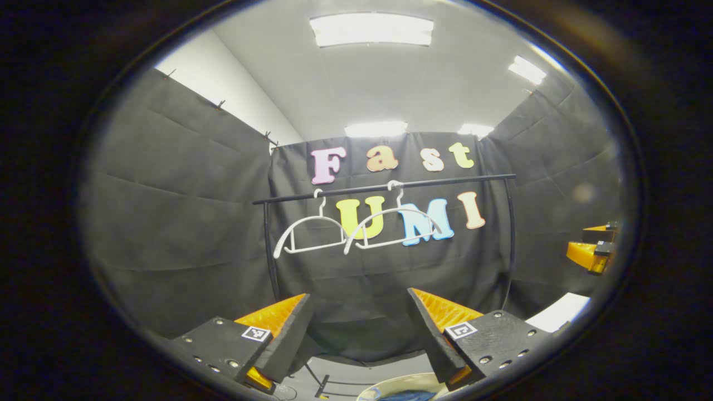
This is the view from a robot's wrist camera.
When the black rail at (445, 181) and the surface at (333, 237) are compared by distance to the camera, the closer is the black rail at (445, 181).
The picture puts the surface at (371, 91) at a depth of 213.4 cm.
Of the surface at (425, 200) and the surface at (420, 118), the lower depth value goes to the surface at (425, 200).
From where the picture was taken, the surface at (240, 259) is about 83.9 cm away.
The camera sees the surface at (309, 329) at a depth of 91.9 cm.
